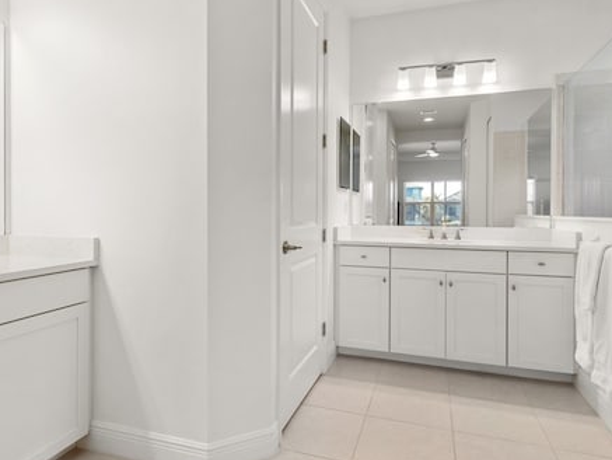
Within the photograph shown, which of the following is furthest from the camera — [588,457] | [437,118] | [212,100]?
[437,118]

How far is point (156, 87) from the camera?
5.38 ft

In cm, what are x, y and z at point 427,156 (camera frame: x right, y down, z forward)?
(96, -59, 321)

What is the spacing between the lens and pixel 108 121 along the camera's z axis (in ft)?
5.61

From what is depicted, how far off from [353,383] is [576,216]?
5.71 feet

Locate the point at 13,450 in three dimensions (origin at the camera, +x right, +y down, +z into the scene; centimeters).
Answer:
(-105, 78, 143)

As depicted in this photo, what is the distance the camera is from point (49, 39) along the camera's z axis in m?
1.79

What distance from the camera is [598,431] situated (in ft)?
6.91

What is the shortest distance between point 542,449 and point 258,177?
5.88ft

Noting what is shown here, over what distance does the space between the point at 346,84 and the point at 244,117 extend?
181cm

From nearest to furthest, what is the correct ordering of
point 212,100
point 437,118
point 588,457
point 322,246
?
1. point 212,100
2. point 588,457
3. point 322,246
4. point 437,118

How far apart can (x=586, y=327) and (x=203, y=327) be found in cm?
188

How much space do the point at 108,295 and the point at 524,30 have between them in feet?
10.7

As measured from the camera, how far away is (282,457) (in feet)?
5.92

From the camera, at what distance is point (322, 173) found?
99.5 inches

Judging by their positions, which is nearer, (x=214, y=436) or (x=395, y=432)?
(x=214, y=436)

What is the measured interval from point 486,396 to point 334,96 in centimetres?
214

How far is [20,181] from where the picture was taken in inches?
73.1

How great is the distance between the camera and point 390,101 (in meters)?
3.24

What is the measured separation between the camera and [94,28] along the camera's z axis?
172cm

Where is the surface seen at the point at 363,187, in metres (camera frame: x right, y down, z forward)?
(0.46, -0.35, 3.29)

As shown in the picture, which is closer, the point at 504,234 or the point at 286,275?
the point at 286,275

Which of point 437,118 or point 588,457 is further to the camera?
point 437,118
